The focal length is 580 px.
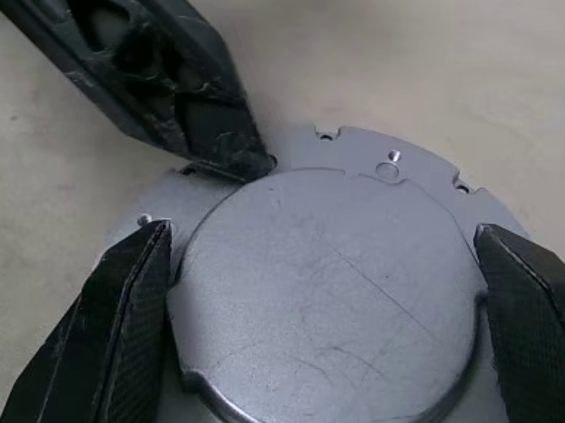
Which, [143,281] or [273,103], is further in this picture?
[273,103]

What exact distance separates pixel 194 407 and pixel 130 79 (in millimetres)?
57

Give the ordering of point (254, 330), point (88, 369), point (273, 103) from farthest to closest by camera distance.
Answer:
1. point (273, 103)
2. point (254, 330)
3. point (88, 369)

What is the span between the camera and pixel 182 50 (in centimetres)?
10.1

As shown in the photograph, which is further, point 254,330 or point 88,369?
point 254,330

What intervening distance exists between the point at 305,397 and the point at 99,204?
0.252 feet

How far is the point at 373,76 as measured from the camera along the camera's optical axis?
16.0 centimetres

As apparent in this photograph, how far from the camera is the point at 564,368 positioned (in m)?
0.07

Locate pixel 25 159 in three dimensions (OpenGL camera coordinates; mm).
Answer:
(-66, 13, -145)

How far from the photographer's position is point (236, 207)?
0.11 meters

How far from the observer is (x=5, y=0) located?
0.10 metres

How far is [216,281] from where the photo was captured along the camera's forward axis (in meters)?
0.10

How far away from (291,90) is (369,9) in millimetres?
42

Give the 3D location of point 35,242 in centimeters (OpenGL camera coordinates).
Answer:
(-5.8, -0.7, -13.5)

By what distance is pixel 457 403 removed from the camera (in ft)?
0.30

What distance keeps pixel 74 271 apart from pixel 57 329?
5.8 centimetres

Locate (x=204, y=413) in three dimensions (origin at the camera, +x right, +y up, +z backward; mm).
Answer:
(-12, -31, -91)

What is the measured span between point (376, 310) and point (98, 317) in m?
0.04

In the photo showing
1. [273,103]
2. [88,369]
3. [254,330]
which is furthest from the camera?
[273,103]

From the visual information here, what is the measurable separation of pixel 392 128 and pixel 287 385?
0.08 metres

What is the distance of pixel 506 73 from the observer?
163 mm

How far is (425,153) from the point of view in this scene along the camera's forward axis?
123mm

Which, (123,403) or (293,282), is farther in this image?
(293,282)
